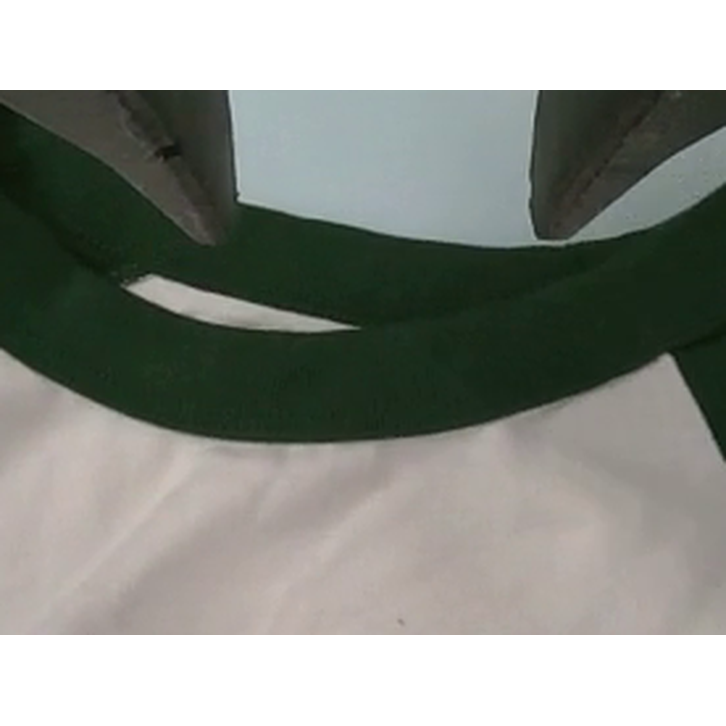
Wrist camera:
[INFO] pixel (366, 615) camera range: 22 centimeters
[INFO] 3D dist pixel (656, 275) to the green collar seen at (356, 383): 7 centimeters
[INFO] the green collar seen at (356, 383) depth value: 23 centimeters
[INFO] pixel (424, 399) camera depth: 23 centimeters
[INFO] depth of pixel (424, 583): 22 centimeters
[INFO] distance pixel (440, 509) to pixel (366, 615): 3 centimeters
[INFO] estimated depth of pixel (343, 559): 22 centimeters
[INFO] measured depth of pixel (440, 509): 22 centimeters
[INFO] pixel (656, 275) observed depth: 23 centimeters
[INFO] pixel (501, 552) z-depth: 22 centimeters
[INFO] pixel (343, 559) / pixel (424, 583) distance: 2 centimeters
